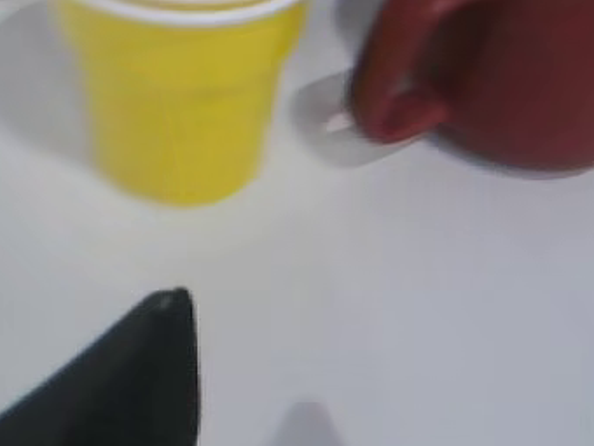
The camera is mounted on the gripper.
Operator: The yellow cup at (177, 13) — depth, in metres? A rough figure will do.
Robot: Approx. 0.18 m.
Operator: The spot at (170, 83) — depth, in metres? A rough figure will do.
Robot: Approx. 0.20 m.
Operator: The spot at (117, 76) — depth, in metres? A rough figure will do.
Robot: Approx. 0.20 m.
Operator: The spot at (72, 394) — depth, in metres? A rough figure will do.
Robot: Approx. 0.10 m.
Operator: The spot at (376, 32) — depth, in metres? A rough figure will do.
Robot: Approx. 0.22 m.
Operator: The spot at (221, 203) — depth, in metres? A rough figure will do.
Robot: Approx. 0.24 m.
